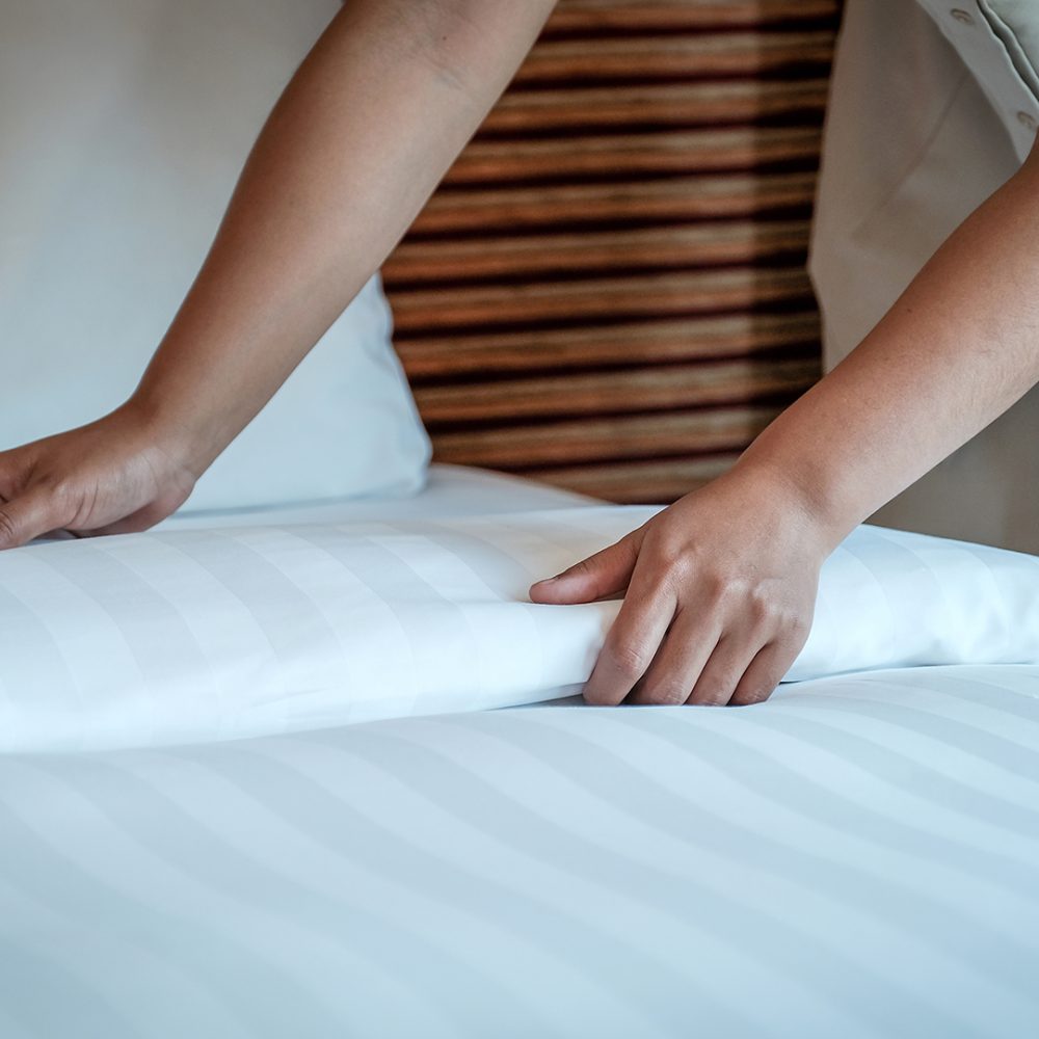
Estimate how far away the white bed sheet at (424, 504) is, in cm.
166.1
